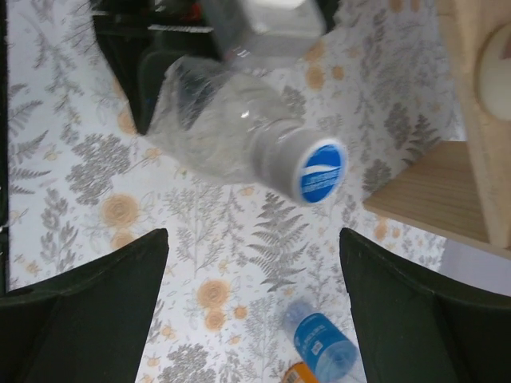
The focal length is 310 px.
(1) How wide does the cap near (299, 161) measure, in mm?
Solution: That'd be about 27 mm.
(2) Now determine: the bottle near (330, 355) or the cap near (299, 161), which is farther from the camera?
Solution: Probably the bottle.
(3) how long the cap near (299, 161) is, in mm?
Solution: Maybe 39 mm.
(4) I need the actual distance from the cap near (299, 161) to the bottle near (330, 355), not the on-screen one. Report lengths in mm.
Solution: That's roughly 363 mm.
